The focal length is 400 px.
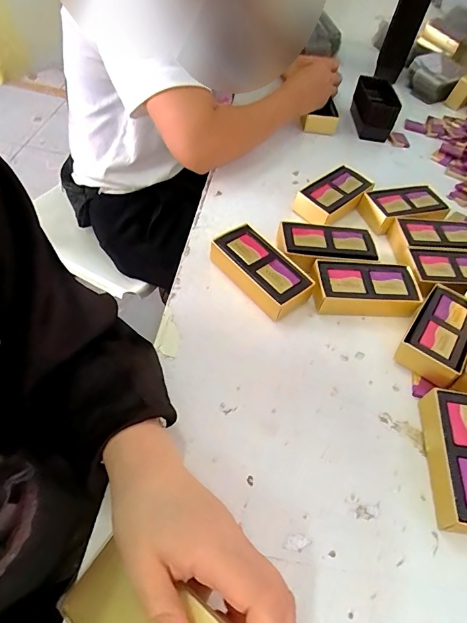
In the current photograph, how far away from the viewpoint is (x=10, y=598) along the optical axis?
0.36 meters

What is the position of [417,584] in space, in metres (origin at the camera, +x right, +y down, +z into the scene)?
(0.138, 0.205, 0.301)

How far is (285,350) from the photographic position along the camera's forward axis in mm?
417

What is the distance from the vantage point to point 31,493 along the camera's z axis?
13.88 inches

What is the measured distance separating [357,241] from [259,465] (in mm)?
286

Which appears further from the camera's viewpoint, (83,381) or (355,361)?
(355,361)

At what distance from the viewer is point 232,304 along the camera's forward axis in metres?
0.45

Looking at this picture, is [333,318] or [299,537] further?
[333,318]

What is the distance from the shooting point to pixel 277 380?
393 mm

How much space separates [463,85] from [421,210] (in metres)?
0.48

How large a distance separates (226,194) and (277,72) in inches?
19.63

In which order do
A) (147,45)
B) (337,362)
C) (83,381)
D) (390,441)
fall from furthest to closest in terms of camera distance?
(147,45) > (337,362) > (390,441) > (83,381)

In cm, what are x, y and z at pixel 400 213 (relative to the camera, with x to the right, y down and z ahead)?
(22.3, -13.1, 53.1)

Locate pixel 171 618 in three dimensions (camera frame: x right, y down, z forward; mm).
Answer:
(-30, 151, 201)

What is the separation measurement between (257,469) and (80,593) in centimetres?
14.8

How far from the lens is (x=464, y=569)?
1.020 ft

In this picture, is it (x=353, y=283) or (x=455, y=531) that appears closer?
(x=455, y=531)

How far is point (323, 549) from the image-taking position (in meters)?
0.31

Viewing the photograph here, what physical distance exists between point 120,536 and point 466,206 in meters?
0.65

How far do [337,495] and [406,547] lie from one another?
0.208 feet

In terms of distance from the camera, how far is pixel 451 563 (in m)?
0.31

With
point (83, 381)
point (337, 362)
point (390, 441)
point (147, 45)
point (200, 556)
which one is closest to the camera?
point (200, 556)

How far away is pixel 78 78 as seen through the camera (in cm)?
67.0
